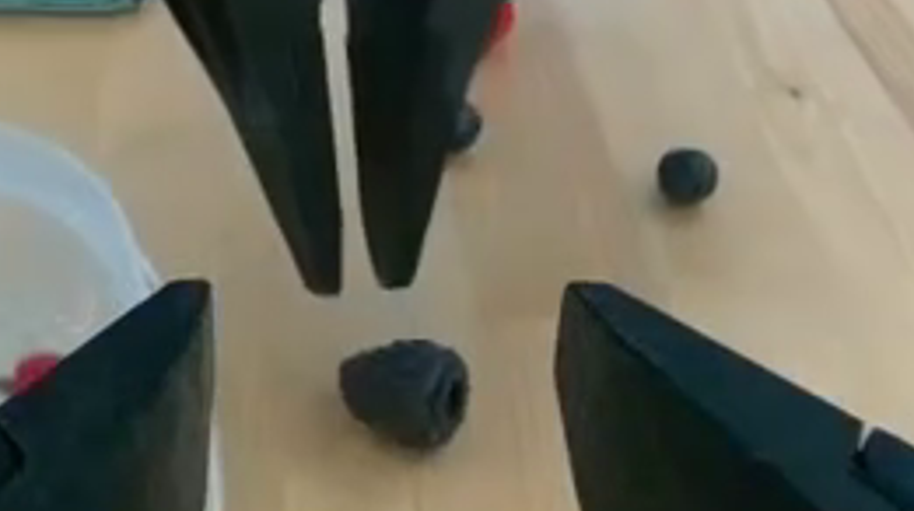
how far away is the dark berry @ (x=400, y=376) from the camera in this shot 0.234 meters
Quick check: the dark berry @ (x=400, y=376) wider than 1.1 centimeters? yes
